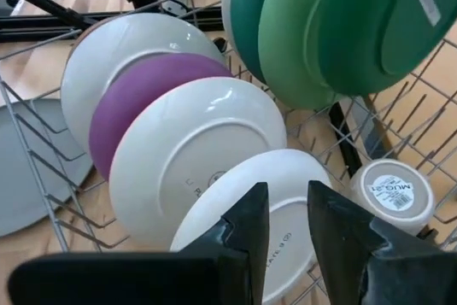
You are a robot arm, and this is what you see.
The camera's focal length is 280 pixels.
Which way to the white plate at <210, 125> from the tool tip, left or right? left
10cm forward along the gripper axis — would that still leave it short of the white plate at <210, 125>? yes
